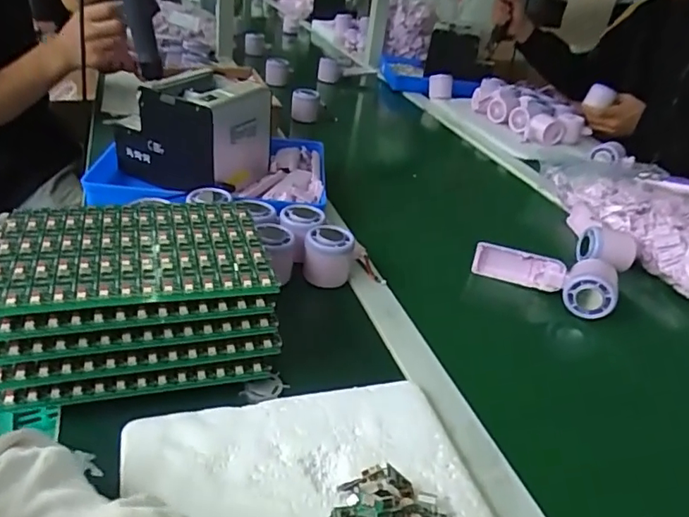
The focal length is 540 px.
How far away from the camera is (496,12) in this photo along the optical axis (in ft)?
4.372

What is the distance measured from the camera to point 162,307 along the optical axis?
1.413ft

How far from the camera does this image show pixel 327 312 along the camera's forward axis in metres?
0.594

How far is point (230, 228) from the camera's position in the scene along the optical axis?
51.7 centimetres

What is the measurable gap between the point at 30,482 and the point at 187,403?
0.159 meters

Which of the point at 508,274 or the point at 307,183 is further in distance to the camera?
the point at 307,183

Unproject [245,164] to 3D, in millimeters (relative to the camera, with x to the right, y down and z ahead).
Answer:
(-140, -131, 757)

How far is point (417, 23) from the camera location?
150.4 cm

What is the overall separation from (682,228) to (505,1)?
2.644 ft

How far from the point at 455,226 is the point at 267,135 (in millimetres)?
1003

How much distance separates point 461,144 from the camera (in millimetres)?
1269

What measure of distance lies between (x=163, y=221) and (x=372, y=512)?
31.9cm

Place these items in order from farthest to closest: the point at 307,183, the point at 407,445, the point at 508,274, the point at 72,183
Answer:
the point at 72,183, the point at 307,183, the point at 508,274, the point at 407,445

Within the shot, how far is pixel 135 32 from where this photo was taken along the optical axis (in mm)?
726

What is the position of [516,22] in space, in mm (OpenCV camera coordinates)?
(439, -603, 1402)

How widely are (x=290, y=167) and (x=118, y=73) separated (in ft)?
1.551

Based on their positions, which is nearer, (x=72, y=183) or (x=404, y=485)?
(x=404, y=485)

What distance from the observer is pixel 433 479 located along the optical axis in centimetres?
40.8

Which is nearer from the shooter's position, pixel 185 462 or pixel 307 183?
pixel 185 462

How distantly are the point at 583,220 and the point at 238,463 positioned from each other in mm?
652

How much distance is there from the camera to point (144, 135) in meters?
0.697

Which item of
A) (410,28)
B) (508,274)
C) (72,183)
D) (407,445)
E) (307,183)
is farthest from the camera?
(410,28)

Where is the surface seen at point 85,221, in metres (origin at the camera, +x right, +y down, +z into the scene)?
(-0.236, -0.033, 0.488)
